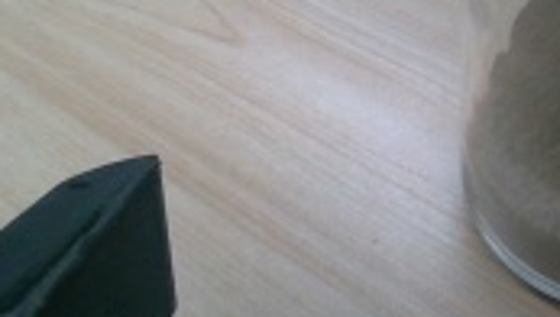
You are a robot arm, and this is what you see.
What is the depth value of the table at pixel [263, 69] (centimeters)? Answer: I'd say 20.0 centimeters.
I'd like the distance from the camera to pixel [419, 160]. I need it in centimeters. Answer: It's roughly 17.2 centimeters from the lens.
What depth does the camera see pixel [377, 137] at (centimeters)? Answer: About 17.8 centimeters.
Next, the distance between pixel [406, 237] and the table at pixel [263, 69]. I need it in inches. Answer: Best guess: 2.7 inches.
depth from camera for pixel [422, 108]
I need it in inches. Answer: That's 7.1 inches.
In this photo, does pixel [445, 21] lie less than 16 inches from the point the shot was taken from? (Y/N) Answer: Y
